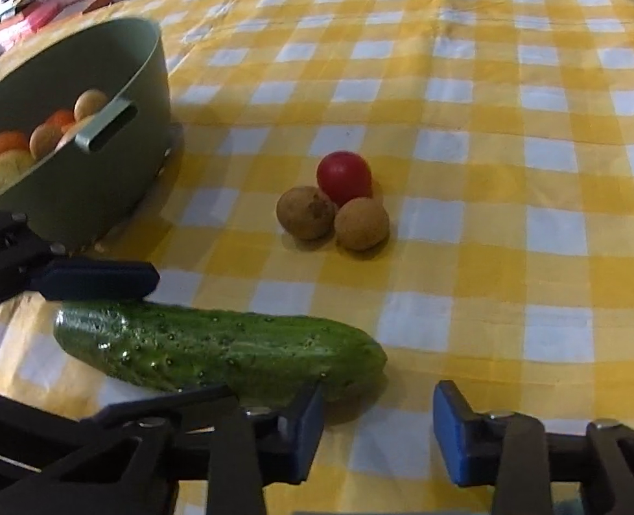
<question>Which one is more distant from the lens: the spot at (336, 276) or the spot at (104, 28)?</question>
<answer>the spot at (104, 28)</answer>
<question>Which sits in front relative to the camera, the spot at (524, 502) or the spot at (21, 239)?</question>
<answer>the spot at (524, 502)</answer>
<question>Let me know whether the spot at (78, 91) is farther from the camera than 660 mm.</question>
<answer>no</answer>
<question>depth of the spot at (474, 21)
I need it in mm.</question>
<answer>351 mm</answer>
